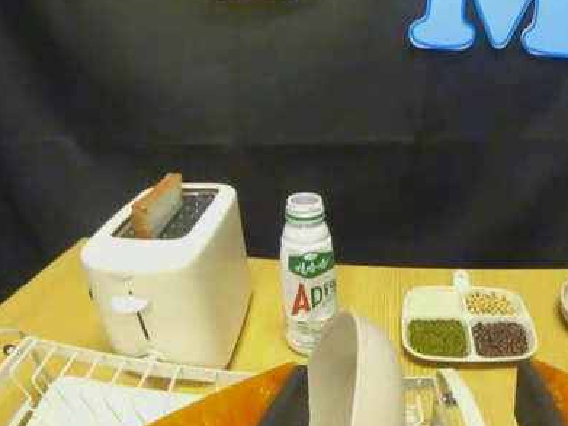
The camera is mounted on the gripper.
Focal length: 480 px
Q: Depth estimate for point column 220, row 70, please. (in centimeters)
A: I'd estimate 73.7 centimeters.
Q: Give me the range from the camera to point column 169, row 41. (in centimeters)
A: 72.0 centimeters or so.
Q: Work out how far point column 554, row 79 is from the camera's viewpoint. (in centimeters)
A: It's 68.6 centimeters away.
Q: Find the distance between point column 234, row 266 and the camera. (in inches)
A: 20.5 inches.
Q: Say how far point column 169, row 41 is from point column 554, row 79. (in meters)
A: Roughly 0.655 meters in a straight line.
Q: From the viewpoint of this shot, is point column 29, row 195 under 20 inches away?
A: No
